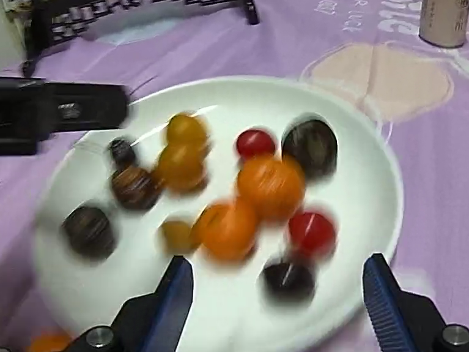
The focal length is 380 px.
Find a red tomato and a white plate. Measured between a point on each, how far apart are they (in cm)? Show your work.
Red tomato: at (310, 231), depth ≈ 21.3 cm
White plate: at (236, 333), depth ≈ 19.4 cm
Offset across the image ≈ 7.0 cm
Depth offset = 21.3 - 19.4 = 1.9 cm
Straight-line distance = sqrt(offset across the image^2 + depth offset^2) = sqrt(7.0^2 + 1.9^2) = 7.3 cm
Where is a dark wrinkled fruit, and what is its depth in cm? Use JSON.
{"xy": [87, 228], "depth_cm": 22.6}
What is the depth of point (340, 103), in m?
0.298
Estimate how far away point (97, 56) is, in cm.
50.1
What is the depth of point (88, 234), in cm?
22.3
